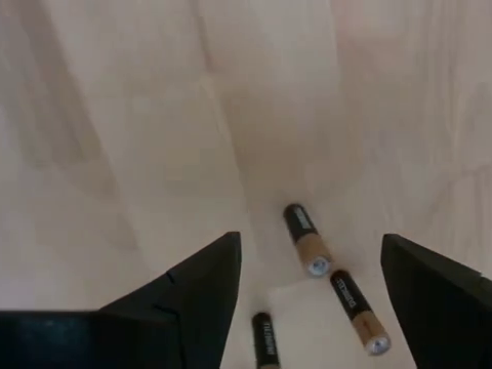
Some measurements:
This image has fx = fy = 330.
Which ways, and how much each, should the gripper shift so its fingertips land on the battery at (316, 257)? Tell me briefly.

About 0.0 centimeters to the right, 0.2 centimeters down and 0.6 centimeters back.

